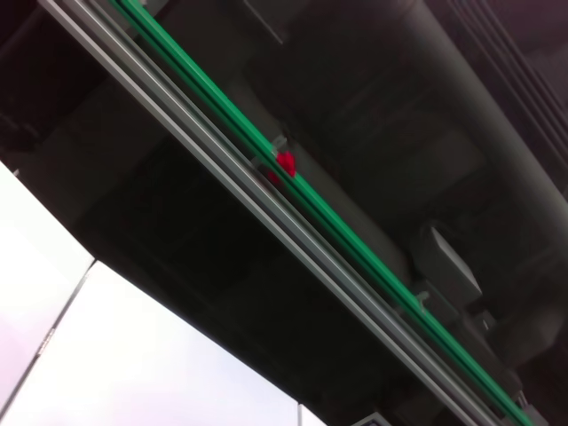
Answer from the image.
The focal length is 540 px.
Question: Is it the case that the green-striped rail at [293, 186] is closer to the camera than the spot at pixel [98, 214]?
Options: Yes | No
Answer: Yes

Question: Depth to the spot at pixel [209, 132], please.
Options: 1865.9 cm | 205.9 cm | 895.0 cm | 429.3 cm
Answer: 205.9 cm

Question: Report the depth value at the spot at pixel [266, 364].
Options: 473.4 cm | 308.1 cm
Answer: 308.1 cm

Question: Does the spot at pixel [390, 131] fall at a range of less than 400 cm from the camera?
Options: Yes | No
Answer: Yes

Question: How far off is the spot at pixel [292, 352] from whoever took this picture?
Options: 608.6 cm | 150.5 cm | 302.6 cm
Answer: 302.6 cm

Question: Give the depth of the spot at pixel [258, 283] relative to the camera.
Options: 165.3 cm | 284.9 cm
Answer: 284.9 cm

